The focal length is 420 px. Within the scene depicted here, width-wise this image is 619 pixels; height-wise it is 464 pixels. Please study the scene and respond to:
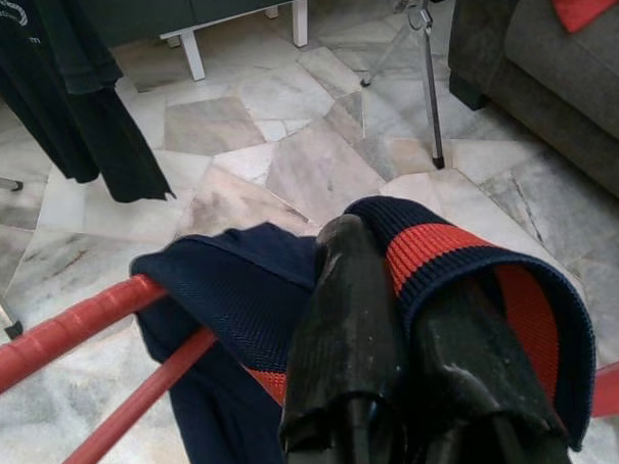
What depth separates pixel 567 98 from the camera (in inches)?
33.73

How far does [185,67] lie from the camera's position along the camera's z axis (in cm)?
129.9

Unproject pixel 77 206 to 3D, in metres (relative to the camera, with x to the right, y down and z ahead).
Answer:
(-0.556, -0.060, 0.986)

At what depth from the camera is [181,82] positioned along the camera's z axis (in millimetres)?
1256

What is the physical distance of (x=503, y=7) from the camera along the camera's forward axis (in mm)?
909

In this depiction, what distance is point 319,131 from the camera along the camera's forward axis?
112.4 centimetres

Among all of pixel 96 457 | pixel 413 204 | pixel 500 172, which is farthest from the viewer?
pixel 500 172

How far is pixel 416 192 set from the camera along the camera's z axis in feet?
3.272

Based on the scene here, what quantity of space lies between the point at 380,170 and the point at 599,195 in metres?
0.526

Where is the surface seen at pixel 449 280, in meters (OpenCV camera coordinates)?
(0.020, 0.007, 0.058)

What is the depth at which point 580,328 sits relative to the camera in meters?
0.065

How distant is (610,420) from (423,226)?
892 millimetres

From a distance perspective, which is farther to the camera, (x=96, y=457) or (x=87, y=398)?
(x=87, y=398)

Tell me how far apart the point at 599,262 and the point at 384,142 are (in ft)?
1.855

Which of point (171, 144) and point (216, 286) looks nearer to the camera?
point (216, 286)

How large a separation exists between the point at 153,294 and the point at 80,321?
0.017 m

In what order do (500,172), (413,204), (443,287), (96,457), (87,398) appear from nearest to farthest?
1. (443,287)
2. (413,204)
3. (96,457)
4. (87,398)
5. (500,172)

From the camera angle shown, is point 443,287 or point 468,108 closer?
point 443,287

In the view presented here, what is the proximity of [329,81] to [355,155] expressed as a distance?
322mm

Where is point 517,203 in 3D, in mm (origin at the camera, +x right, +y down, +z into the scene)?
(495, -67, 973)

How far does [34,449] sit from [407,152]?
3.275 feet

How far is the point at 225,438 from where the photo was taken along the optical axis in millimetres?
153

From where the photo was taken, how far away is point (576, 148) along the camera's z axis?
2.969 ft
